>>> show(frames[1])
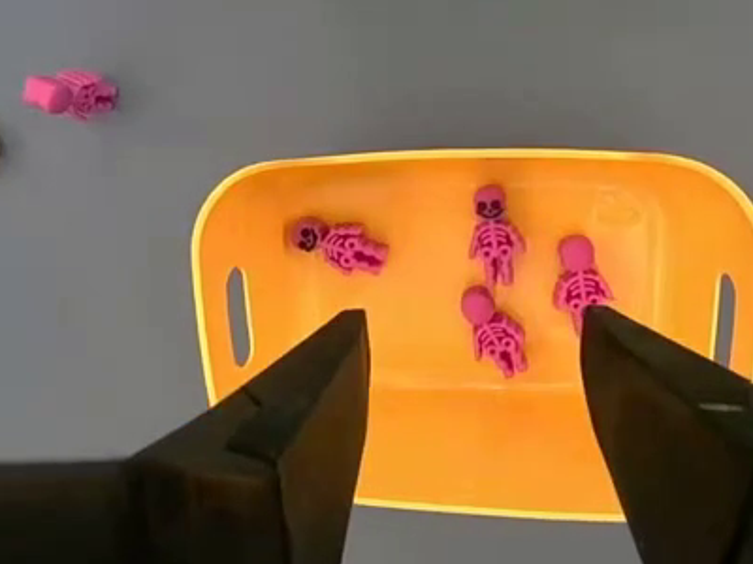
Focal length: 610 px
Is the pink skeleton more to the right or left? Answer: Right
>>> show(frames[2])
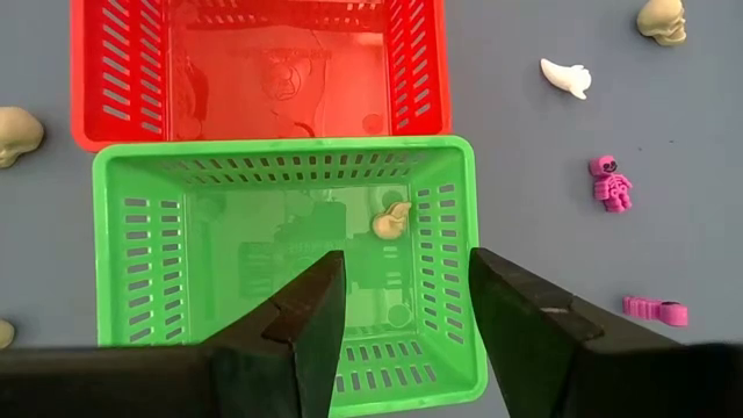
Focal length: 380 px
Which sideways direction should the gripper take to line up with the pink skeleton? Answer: Right
